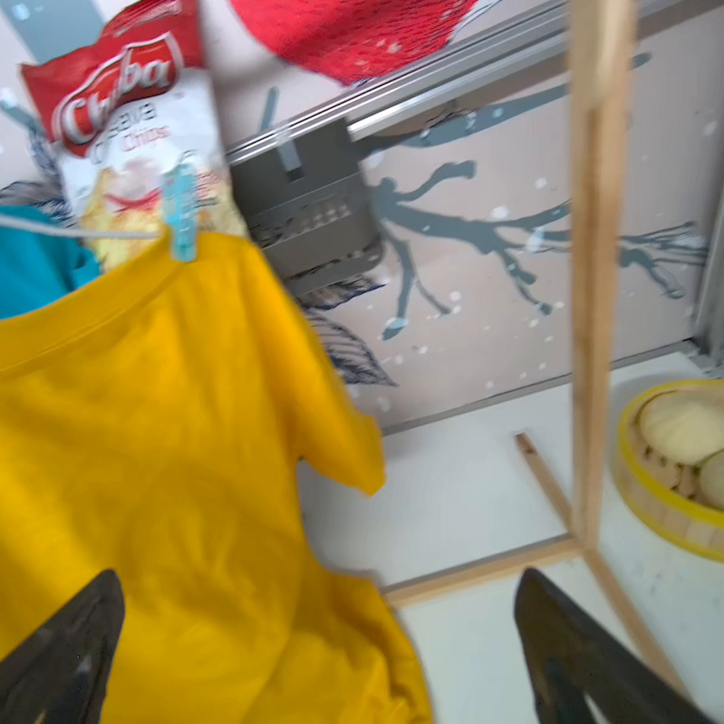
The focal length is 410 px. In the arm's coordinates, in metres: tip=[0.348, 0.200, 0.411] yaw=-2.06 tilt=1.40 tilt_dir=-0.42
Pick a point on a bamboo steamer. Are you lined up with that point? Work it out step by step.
Bamboo steamer: pixel (657, 484)
Going straight down, the gripper lands: below the image
Gap right in the image ≈ 0.229 m
Gap up in the image ≈ 0.200 m
Image right, in the arm's axes = (cos(yaw), sin(yaw)) = (cos(-2.06), sin(-2.06)) = (-0.470, -0.883)
Image up, in the arm's axes = (-sin(yaw), cos(yaw)) = (0.883, -0.470)
Move = gap right · image right + gap up · image up = 0.229 · (-0.470, -0.883) + 0.200 · (0.883, -0.470) = (0.069, -0.296) m
Goal = tip + move = (0.348, 0.200) + (0.069, -0.296) = (0.417, -0.096) m
Length of the move = √(0.069² + (-0.296)²) = 0.304 m
Lined up (within 0.02 m)? 0.304 ≥ 0.02, so no
